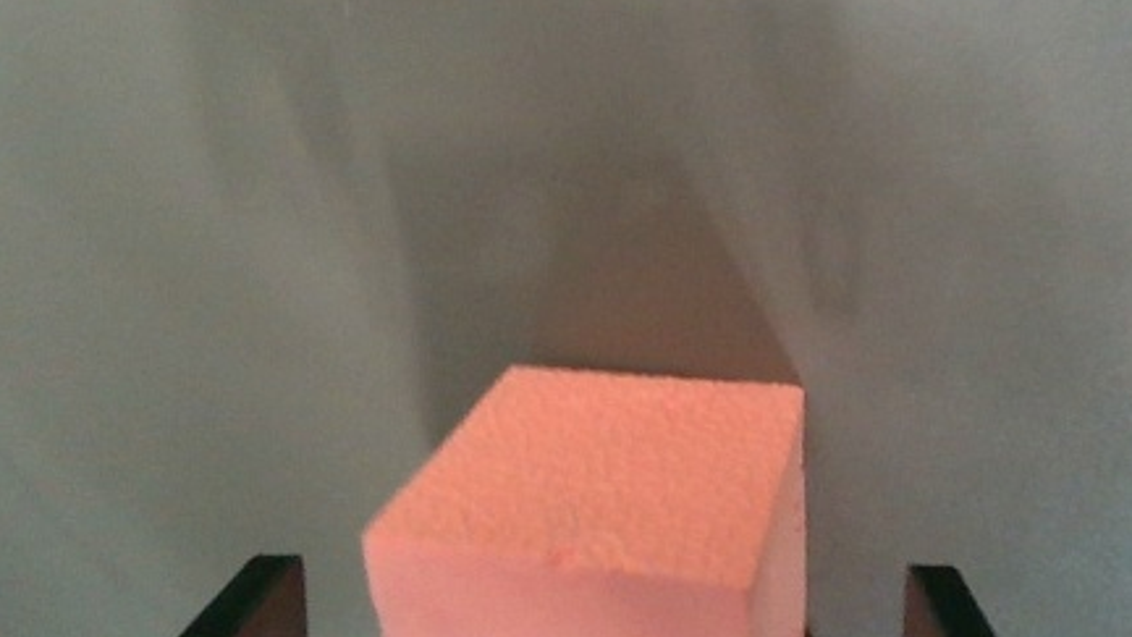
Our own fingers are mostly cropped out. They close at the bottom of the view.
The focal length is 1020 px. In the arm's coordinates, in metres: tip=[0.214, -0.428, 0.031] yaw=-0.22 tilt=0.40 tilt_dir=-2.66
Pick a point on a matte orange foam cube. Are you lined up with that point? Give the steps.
Matte orange foam cube: pixel (585, 572)
Where the gripper would land: (607, 615)
Gap right in the image ≈ 0.005 m, ignoring height (the point only appears left of the landing spot because of the viewpoint)
Gap up in the image ≈ 0.026 m
Image right, in the arm's axes = (cos(yaw), sin(yaw)) = (cos(-0.22), sin(-0.22)) = (0.976, -0.218)
Image up, in the arm's axes = (-sin(yaw), cos(yaw)) = (0.218, 0.976)
Move = gap right × image right + gap up × image up = 0.005 × (0.976, -0.218) + 0.026 × (0.218, 0.976) = (0.011, 0.024) m
Target = tip + move = (0.214, -0.428) + (0.011, 0.024) = (0.225, -0.404) m
Length of the move = √(0.011² + 0.024²) = 0.026 m
Lined up (within 0.02 m)? 0.026 ≥ 0.02, so no
